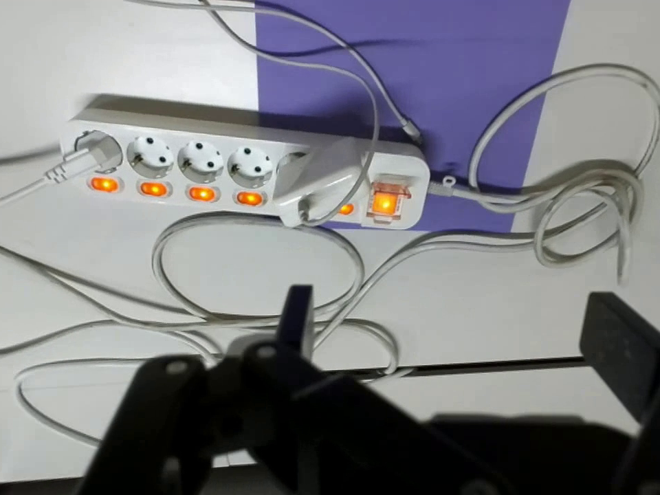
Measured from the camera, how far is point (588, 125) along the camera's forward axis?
18.24 inches

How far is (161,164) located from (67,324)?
0.25 metres

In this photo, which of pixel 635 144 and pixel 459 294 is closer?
pixel 635 144

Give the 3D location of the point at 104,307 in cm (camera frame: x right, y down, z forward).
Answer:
(-24.7, 6.6, 56.9)

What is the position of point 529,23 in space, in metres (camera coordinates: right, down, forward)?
(0.168, -0.189, 0.417)

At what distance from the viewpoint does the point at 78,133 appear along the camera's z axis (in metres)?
0.43

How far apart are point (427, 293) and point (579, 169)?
8.02 inches

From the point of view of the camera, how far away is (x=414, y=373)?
2.083 feet

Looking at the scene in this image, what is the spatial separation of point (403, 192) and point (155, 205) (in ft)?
0.80

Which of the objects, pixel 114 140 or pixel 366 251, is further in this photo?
pixel 366 251

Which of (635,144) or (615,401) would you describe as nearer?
(635,144)

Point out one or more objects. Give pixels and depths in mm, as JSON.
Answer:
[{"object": "white plug", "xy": [83, 161], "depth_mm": 420}, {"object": "larger lit switch", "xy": [385, 202], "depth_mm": 457}, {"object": "white adapter", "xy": [326, 175], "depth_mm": 369}]

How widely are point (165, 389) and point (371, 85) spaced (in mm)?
388

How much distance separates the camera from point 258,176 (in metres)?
0.47

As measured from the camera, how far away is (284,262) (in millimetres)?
542

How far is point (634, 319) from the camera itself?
13.2 cm

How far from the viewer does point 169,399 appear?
0.10m

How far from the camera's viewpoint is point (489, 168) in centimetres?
48.4
